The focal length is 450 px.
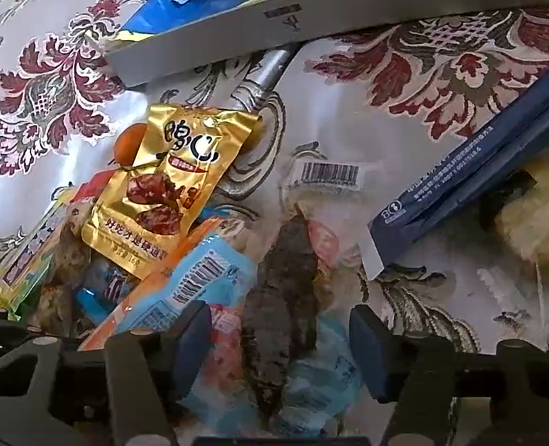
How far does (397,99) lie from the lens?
0.681ft

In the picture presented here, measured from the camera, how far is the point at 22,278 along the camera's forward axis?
260mm

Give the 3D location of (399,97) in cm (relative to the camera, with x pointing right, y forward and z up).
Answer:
(6.1, 20.8, 6.1)

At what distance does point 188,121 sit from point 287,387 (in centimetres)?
15.7

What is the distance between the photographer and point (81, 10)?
0.392m

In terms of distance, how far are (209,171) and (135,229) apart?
0.050 m

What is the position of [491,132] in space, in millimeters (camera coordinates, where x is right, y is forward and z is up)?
(87, 161, 36)

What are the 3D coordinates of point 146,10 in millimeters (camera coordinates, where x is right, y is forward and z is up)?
(-118, 366, 194)

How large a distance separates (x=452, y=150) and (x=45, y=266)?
24.3cm

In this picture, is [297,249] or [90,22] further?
[90,22]

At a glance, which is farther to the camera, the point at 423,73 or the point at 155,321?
the point at 423,73

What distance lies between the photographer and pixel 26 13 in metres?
0.410

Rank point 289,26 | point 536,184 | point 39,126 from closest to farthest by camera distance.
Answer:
point 536,184 → point 289,26 → point 39,126

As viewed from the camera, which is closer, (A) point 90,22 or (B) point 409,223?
(B) point 409,223

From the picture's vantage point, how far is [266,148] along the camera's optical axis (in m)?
0.229

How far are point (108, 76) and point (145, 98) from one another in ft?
0.133

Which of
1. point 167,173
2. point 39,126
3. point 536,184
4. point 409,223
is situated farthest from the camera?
point 39,126

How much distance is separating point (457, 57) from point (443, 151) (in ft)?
0.168

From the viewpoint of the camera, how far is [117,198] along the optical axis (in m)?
0.230

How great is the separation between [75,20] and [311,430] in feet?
1.421

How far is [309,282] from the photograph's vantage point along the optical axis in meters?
0.153

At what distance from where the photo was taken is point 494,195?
0.153 metres

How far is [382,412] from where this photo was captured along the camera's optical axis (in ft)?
0.405
